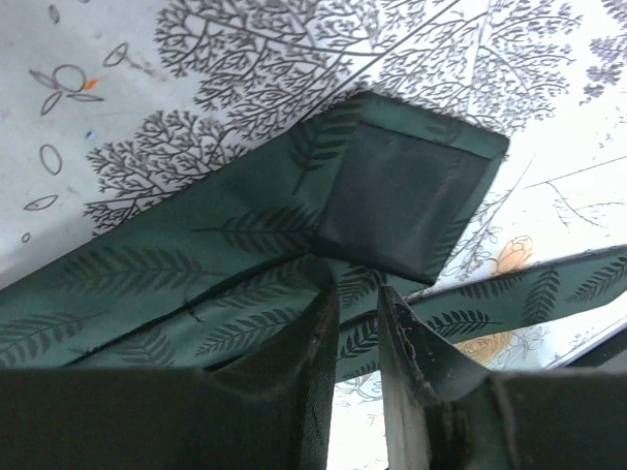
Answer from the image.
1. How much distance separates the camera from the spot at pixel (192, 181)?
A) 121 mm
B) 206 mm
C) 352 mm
A
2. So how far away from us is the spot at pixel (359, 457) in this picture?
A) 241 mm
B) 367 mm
A
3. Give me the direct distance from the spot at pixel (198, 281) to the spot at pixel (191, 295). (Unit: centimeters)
0.6 cm
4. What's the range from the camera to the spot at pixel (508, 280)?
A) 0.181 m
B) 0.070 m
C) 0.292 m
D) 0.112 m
A
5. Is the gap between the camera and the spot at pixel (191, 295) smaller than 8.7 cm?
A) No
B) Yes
A
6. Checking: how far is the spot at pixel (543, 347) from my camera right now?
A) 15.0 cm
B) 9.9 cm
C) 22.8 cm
C
